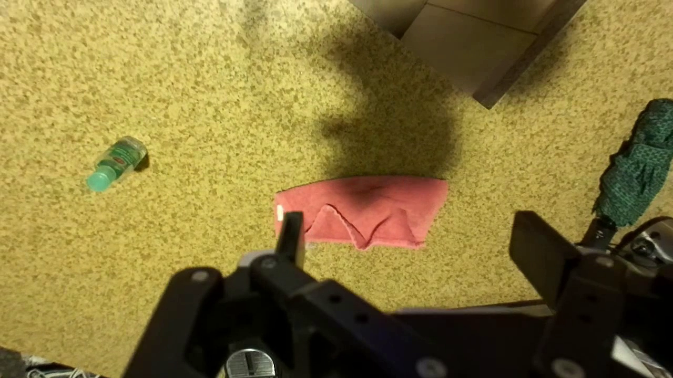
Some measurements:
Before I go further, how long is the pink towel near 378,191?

26.3 centimetres

